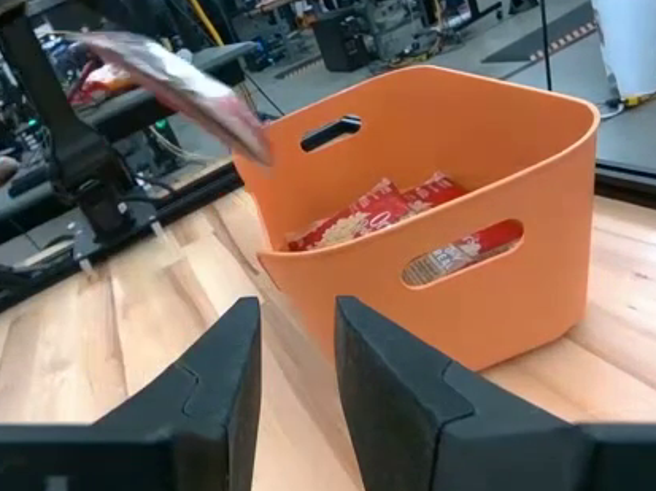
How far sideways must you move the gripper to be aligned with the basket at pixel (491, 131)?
Right by 15.0 centimetres

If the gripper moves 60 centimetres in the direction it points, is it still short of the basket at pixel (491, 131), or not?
No

